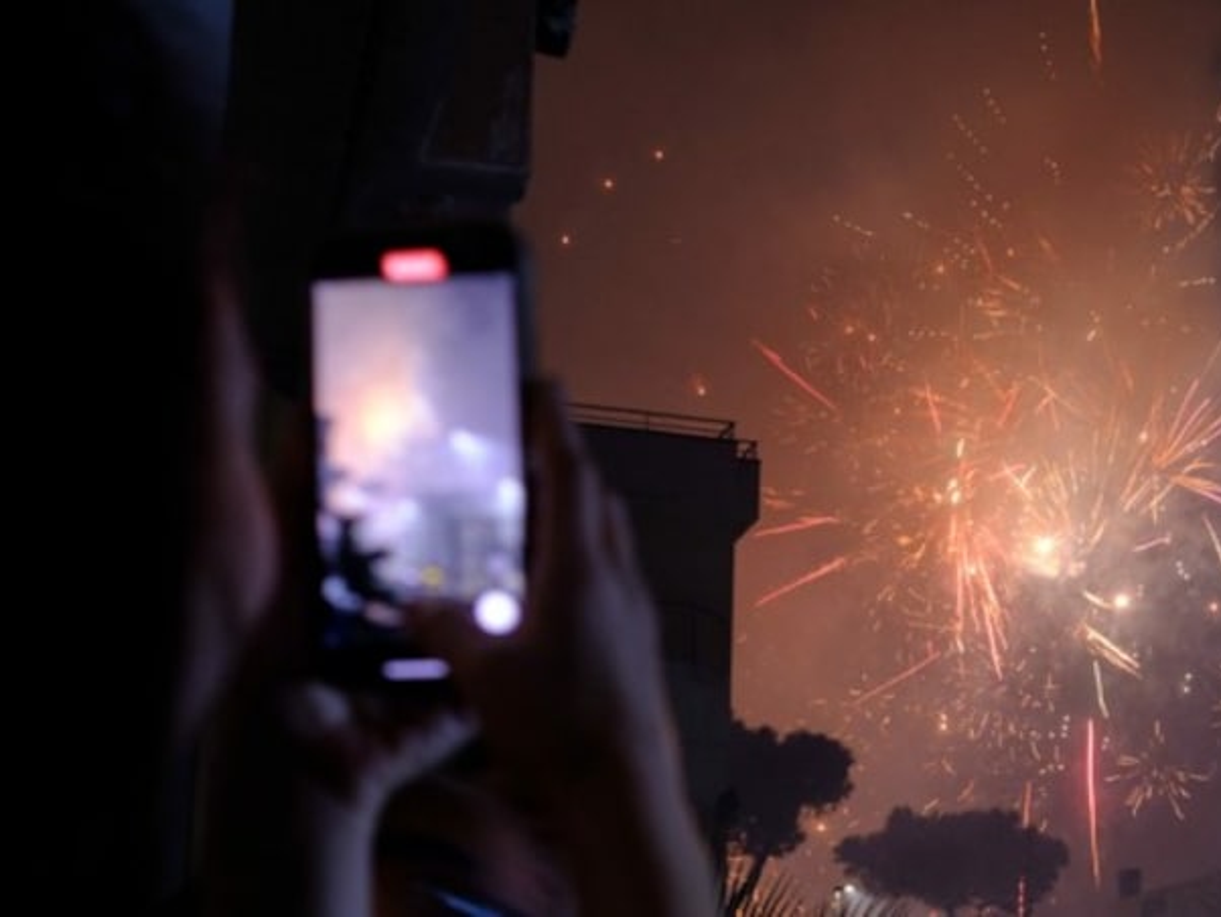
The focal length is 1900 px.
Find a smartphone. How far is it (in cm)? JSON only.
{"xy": [416, 441], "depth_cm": 60.0}
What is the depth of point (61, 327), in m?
0.570
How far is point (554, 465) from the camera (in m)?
0.593
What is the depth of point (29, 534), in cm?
56.9
